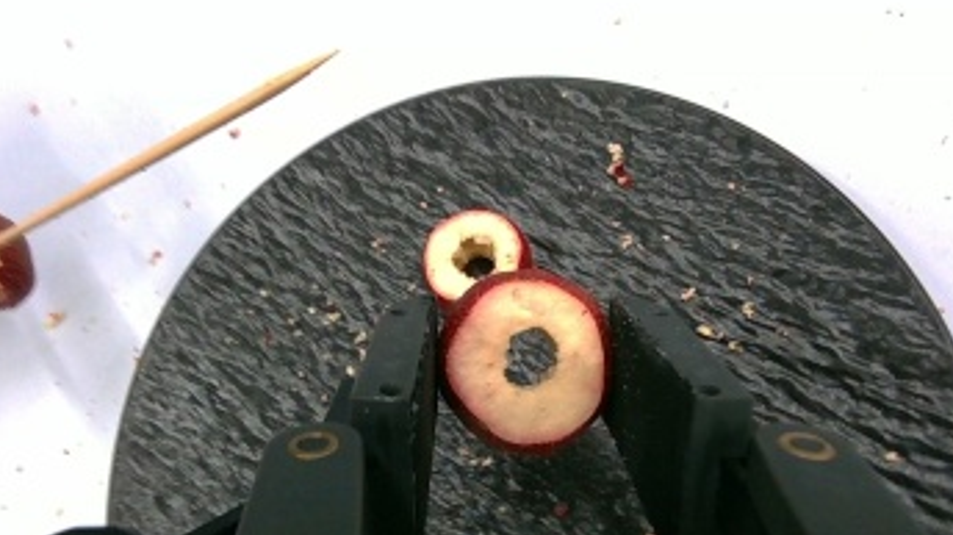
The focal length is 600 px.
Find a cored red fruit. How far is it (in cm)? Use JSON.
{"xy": [527, 408], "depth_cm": 10.0}
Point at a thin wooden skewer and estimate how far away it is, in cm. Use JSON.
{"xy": [267, 90], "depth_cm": 22.7}
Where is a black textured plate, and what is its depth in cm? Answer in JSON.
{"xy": [732, 228], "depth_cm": 15.7}
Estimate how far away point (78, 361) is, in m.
0.205
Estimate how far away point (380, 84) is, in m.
0.220
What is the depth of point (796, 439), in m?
0.066
